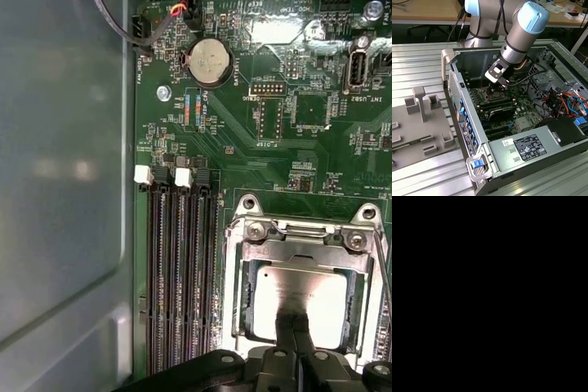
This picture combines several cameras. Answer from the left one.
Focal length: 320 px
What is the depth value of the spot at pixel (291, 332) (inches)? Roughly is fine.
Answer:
About 5 in.
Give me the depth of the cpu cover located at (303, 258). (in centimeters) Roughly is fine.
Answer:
About 15 cm.
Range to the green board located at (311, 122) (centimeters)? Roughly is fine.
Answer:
About 15 cm.
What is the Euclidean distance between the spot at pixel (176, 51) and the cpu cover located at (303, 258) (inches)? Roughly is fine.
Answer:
About 5 in.
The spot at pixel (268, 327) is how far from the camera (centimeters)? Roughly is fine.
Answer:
About 16 cm.
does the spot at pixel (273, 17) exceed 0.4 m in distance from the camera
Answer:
No.
